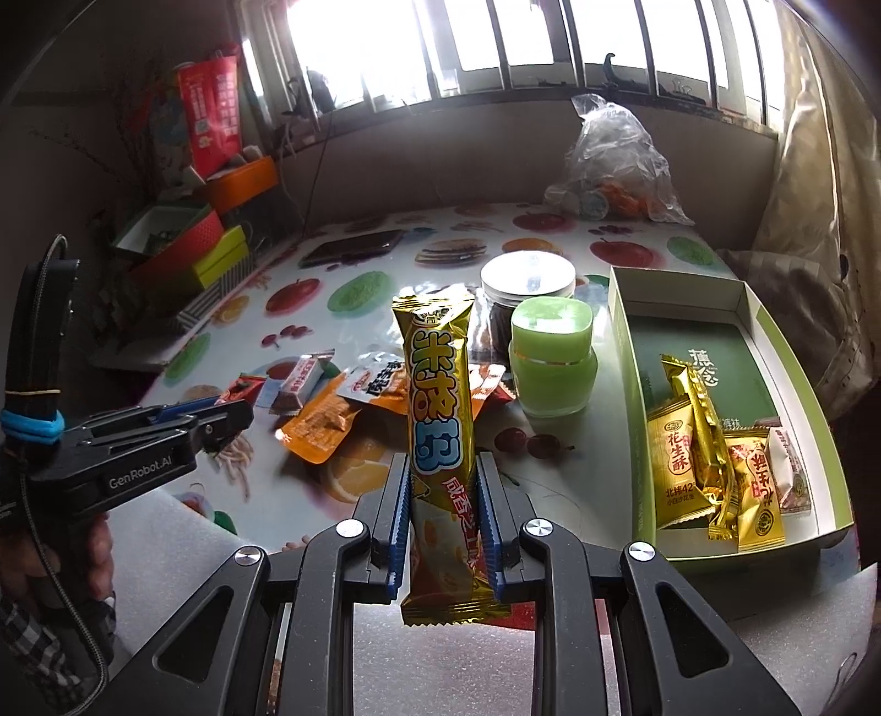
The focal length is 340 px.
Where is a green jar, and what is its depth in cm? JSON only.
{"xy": [551, 358], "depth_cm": 17.8}
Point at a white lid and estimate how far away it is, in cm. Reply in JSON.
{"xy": [528, 272], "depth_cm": 23.1}
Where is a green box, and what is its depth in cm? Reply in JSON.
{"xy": [628, 386], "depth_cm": 19.7}
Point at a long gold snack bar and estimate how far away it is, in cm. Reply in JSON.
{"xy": [441, 419], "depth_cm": 11.3}
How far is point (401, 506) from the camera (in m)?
0.091
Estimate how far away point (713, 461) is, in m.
0.132
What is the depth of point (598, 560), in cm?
6.8
